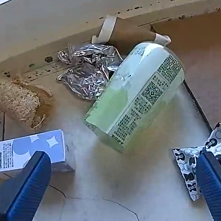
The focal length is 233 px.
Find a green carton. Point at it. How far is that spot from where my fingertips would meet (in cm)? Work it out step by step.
Where the fingertips would meet: at (120, 156), depth ~ 13.1 cm
Green carton: at (137, 96), depth ~ 21.0 cm
Forward = object depth - fingertip depth = 21.0 - 13.1 = 7.9 cm
Right of the fingertips ~ 1.5 cm
Down from the fingertips ~ -3.4 cm
Total distance = sqrt(forward**2 + right**2 + down**2) = sqrt(7.9**2 + 1.5**2 + (-3.4)**2) = 8.7 cm
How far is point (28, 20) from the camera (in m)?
0.27
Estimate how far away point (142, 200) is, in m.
0.21
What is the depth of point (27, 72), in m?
0.31
